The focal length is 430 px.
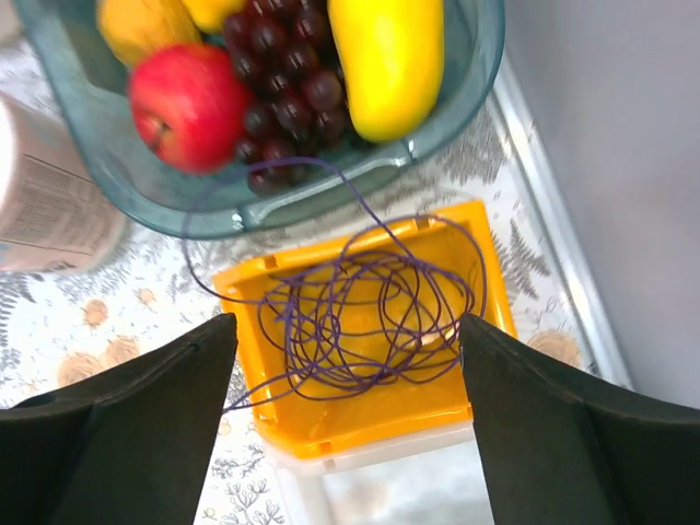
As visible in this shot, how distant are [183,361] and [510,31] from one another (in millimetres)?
333

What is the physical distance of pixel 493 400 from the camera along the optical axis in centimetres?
11.3

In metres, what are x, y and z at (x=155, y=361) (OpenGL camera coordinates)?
(-0.044, -0.021, -0.097)

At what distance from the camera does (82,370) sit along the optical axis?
341 mm

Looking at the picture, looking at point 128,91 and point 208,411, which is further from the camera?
point 128,91

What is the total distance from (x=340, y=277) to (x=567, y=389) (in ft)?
0.754

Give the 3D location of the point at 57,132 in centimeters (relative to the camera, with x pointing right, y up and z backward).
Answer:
(-17.8, 8.2, -25.8)

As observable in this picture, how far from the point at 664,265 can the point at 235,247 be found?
28.3cm

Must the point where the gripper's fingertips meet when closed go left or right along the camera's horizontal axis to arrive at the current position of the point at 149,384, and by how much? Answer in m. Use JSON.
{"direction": "left", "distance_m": 0.039}

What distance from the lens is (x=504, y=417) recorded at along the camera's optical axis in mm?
105

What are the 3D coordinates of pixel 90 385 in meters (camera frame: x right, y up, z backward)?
(-0.051, -0.023, -0.083)

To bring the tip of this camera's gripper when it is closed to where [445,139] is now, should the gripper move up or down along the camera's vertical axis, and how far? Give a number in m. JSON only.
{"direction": "up", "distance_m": 0.089}

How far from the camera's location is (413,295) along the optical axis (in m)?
0.315

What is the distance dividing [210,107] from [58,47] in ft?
0.308

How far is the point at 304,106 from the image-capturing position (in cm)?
24.1

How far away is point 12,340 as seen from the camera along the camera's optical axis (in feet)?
1.128

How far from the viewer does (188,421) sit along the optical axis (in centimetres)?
10.6

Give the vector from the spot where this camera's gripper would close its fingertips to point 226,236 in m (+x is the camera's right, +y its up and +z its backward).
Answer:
(-0.068, 0.036, -0.094)

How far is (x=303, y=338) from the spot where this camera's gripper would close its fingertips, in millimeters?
177

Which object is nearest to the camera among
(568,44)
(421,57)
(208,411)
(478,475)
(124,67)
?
(208,411)

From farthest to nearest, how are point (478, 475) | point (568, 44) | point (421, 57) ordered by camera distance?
point (478, 475), point (568, 44), point (421, 57)

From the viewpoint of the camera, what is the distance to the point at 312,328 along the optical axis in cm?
32.1

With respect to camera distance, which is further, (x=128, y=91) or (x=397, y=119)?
(x=128, y=91)

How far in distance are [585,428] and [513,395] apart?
31 millimetres

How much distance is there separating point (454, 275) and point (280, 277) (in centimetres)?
11.9

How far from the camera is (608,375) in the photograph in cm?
33.5

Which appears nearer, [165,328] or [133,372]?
[133,372]
